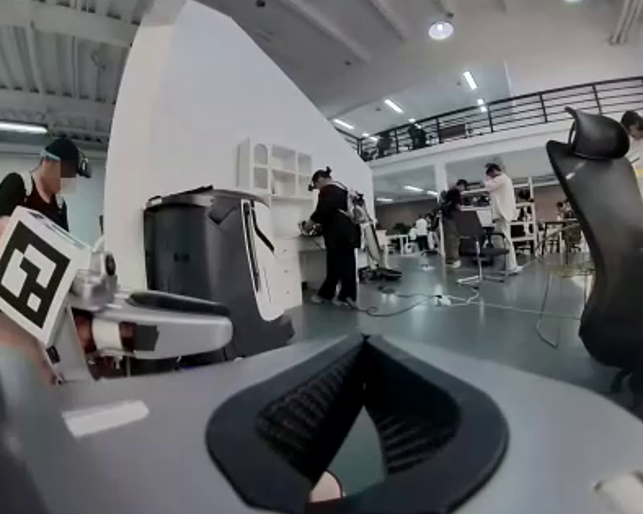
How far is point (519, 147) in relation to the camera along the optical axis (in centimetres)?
356.3

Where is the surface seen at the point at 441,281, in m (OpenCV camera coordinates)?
(1.564, 0.362, 3.020)

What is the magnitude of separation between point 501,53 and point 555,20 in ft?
4.906

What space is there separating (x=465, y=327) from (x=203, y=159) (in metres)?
2.811

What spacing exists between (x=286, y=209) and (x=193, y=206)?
5.795ft

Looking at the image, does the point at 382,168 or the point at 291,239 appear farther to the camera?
the point at 382,168

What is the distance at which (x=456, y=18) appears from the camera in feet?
11.363

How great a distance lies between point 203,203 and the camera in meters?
1.236

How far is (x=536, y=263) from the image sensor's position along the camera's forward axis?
3199 mm

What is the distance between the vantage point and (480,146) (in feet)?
13.400

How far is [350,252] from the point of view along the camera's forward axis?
101.50 inches

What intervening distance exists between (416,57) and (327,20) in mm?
2442

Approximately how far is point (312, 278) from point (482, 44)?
245.65 inches

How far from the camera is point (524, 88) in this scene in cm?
338.9

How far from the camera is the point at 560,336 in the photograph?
111.4 centimetres

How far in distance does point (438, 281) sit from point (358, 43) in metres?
6.220

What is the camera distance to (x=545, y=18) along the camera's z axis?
2296mm

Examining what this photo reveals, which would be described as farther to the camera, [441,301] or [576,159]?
[441,301]

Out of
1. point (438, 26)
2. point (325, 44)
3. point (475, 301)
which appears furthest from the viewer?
point (325, 44)

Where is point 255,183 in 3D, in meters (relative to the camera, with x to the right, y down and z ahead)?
(-0.748, -0.792, 2.653)

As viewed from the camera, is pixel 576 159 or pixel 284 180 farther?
pixel 284 180

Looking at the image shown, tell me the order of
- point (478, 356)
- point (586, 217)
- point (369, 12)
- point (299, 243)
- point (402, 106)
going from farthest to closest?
point (402, 106) > point (369, 12) > point (299, 243) > point (478, 356) > point (586, 217)

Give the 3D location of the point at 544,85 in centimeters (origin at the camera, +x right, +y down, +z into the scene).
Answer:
(454.8, -346.6, 302.3)
